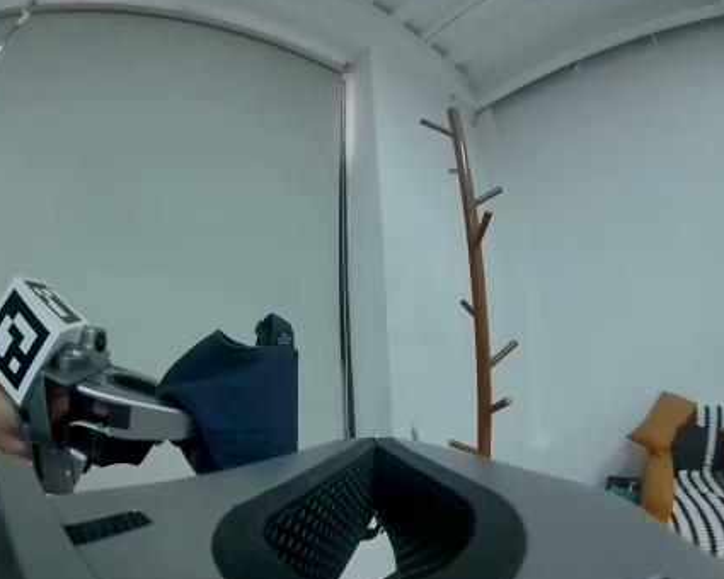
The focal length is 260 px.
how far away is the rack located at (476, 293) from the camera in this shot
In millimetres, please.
534 mm.
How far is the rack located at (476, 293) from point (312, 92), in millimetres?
1195 mm.
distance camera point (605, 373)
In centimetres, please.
89.6 cm.
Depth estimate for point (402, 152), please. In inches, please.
40.0 in.
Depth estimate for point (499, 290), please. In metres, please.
1.323 m.
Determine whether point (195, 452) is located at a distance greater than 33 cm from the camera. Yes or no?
No.
